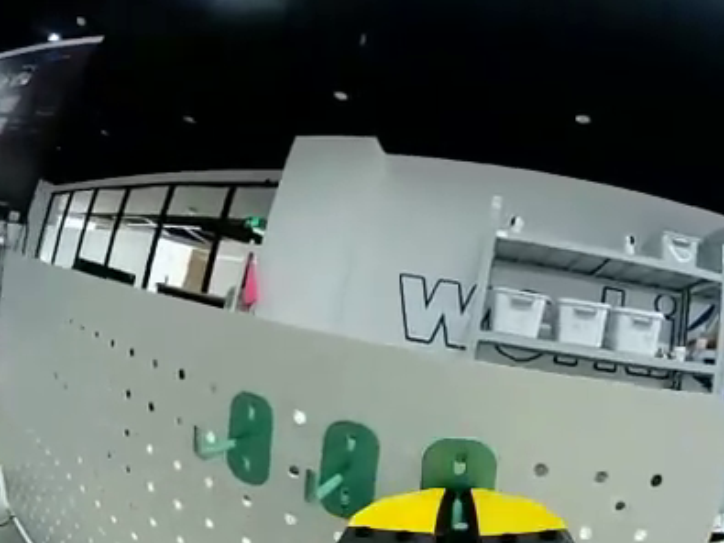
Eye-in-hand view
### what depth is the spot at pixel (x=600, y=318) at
175 centimetres

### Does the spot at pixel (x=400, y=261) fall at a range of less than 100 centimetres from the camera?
no

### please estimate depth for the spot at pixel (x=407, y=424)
14 centimetres

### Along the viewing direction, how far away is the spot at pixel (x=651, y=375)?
191 centimetres

